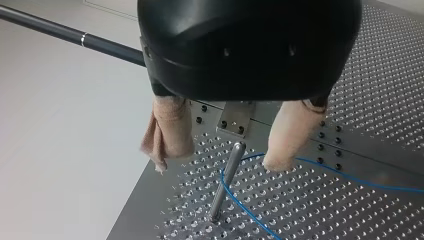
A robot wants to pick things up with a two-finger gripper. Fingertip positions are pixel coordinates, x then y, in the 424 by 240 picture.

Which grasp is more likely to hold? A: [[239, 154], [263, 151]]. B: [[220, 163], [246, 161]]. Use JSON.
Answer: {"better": "B", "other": "finger_hits_object"}

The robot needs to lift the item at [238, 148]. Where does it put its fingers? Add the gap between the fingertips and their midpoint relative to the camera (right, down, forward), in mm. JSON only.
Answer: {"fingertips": [[212, 151], [255, 175]], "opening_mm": 50, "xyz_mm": [18, 35, 309]}

